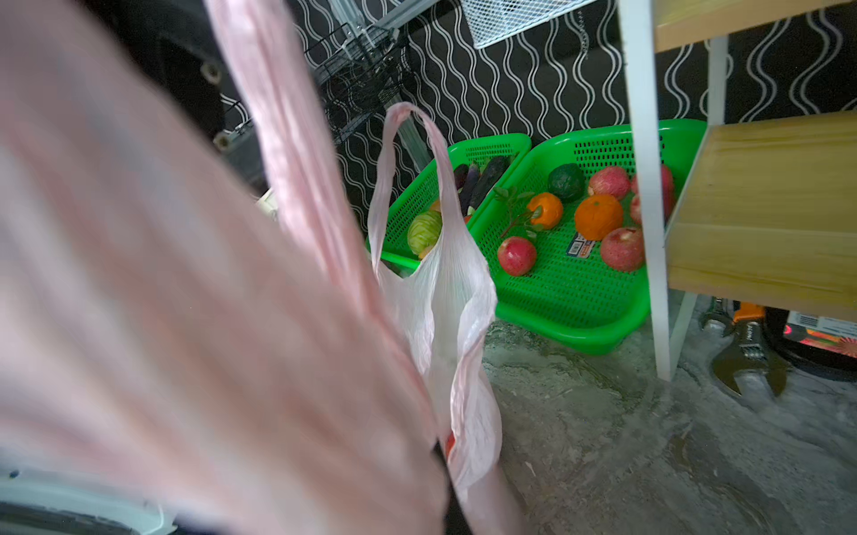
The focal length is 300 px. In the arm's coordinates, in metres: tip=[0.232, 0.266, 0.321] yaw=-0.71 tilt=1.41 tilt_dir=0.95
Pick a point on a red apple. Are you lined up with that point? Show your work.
Red apple: pixel (516, 253)
Going straight down, the gripper lands: below the picture
Gap right in the picture ≈ 0.063 m
Gap up in the picture ≈ 0.339 m
Picture right, in the arm's axes = (cos(yaw), sin(yaw)) = (cos(-0.71), sin(-0.71)) = (0.758, -0.652)
Picture up, in the arm's axes = (-sin(yaw), cos(yaw)) = (0.652, 0.758)
Move = gap right × picture right + gap up × picture up = 0.063 × (0.758, -0.652) + 0.339 × (0.652, 0.758) = (0.269, 0.216) m
Goal = tip + move = (0.232, 0.266) + (0.269, 0.216) = (0.501, 0.482) m
Distance to move = √(0.269² + 0.216²) = 0.345 m
Lined up (within 0.02 m)? 0.345 ≥ 0.02, so no
